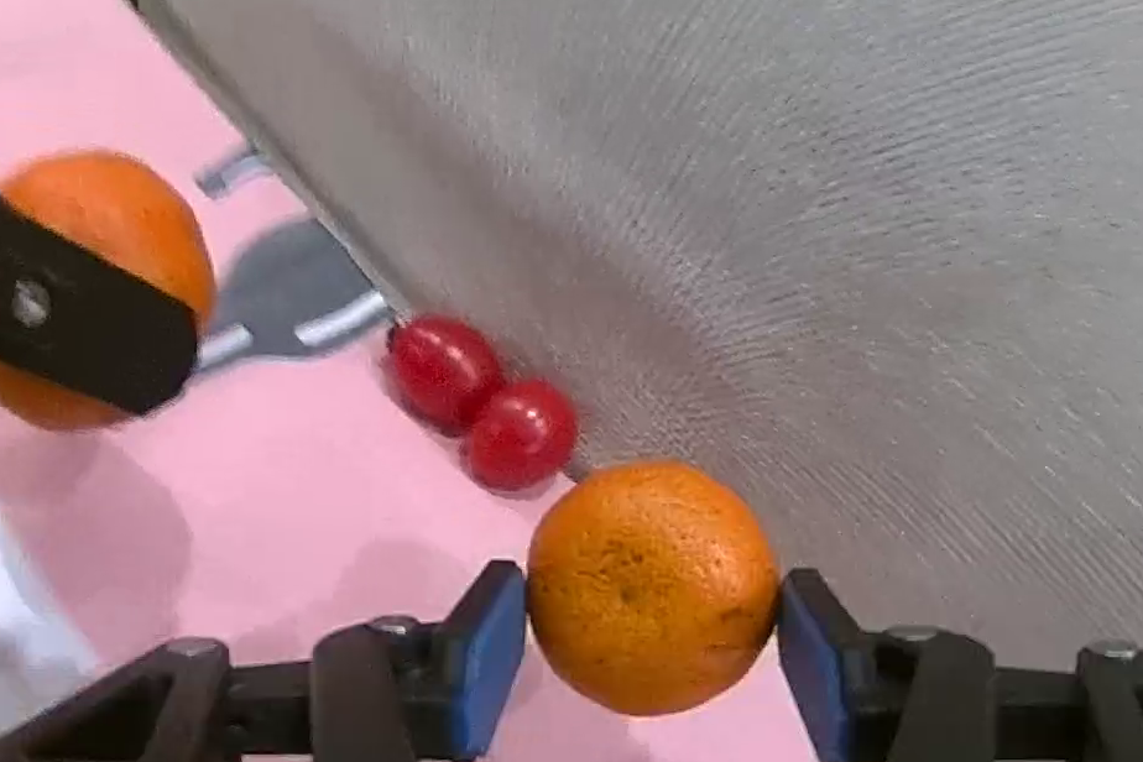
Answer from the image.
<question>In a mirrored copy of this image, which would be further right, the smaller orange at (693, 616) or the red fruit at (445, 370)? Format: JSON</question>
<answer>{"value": "the red fruit"}</answer>
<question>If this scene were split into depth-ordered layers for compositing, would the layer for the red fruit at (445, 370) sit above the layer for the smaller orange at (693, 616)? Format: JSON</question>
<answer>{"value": "no"}</answer>
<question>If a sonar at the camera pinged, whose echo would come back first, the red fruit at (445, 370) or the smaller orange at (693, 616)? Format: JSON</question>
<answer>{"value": "the smaller orange"}</answer>
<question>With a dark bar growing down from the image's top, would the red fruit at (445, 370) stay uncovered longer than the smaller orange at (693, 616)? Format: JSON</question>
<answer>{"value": "no"}</answer>
